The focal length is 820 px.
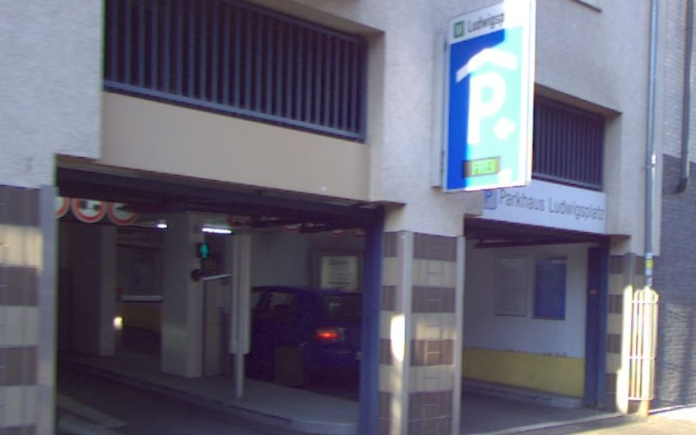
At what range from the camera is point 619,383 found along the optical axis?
10.2 m

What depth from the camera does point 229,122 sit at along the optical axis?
22.4ft

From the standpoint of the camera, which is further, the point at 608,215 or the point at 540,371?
the point at 540,371

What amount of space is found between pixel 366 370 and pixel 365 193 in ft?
5.69

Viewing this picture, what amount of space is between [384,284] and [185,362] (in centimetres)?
463

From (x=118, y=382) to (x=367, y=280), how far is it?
195 inches

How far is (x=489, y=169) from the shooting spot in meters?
7.51

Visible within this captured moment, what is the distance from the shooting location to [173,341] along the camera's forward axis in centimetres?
1183

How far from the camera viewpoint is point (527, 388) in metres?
11.3

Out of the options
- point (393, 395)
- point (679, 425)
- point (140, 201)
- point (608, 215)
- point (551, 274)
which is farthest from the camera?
point (551, 274)

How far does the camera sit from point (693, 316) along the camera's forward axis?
11222 millimetres

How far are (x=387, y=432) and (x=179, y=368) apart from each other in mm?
4771

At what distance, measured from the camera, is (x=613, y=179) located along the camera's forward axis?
10230 mm

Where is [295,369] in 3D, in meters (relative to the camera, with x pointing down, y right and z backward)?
(2.06, -0.73, -11.52)

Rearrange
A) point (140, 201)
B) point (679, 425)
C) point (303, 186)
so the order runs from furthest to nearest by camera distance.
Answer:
point (679, 425) → point (140, 201) → point (303, 186)

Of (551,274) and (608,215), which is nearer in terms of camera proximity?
(608,215)

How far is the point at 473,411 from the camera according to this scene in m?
9.87

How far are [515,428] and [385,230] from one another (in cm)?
260

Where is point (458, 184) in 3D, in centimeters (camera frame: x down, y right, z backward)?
(-30, 106, -777)

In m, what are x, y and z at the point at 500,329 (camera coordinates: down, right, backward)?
(1.64, 2.34, -12.24)

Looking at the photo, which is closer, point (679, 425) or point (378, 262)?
point (378, 262)

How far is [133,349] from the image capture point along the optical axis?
1569cm

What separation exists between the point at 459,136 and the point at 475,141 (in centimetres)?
23
